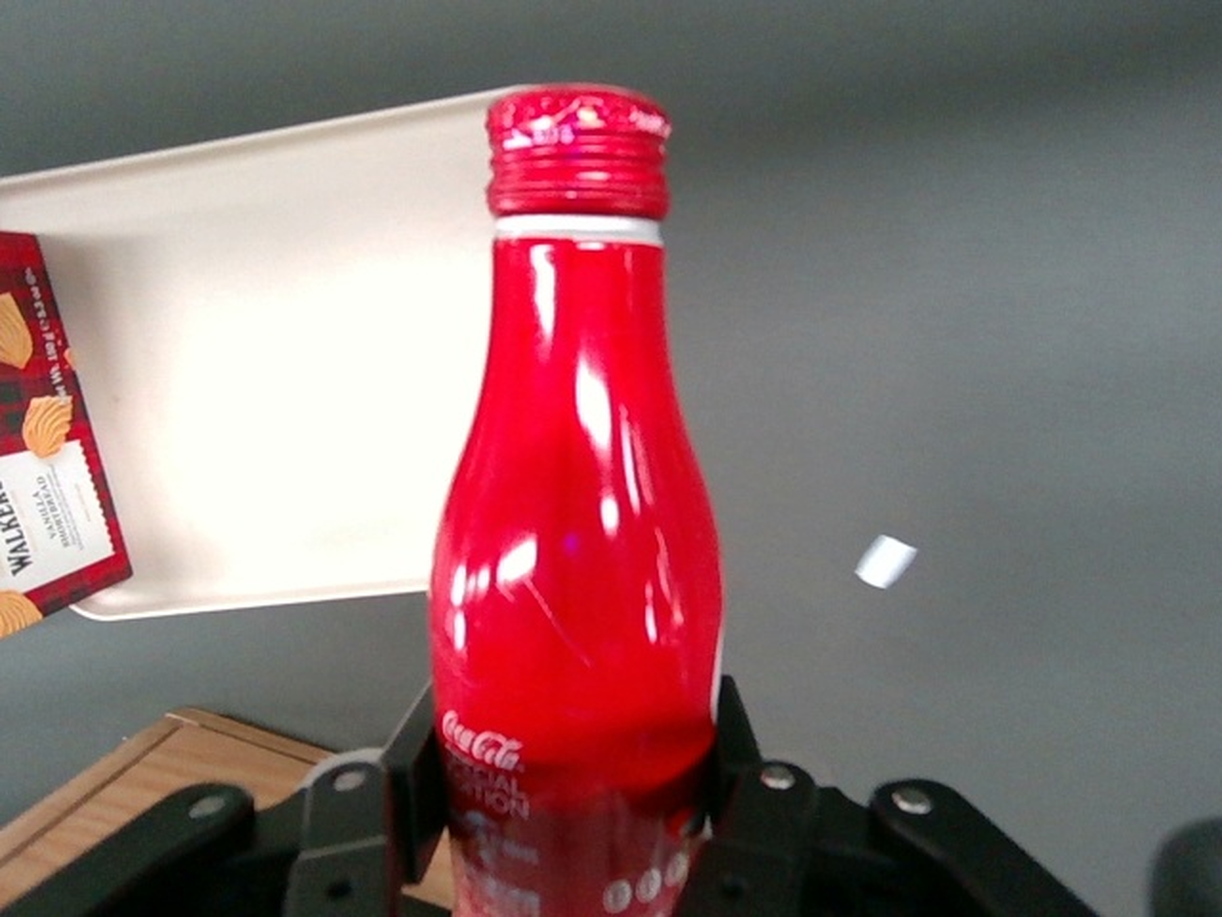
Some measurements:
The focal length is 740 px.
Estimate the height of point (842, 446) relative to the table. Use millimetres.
0mm
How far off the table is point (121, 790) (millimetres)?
63mm
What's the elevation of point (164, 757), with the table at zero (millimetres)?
32mm
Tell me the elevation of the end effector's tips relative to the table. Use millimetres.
261mm
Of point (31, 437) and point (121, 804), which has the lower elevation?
point (31, 437)
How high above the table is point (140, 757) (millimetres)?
34mm
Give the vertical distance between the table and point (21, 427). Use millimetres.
52mm
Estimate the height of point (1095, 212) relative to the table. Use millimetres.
0mm
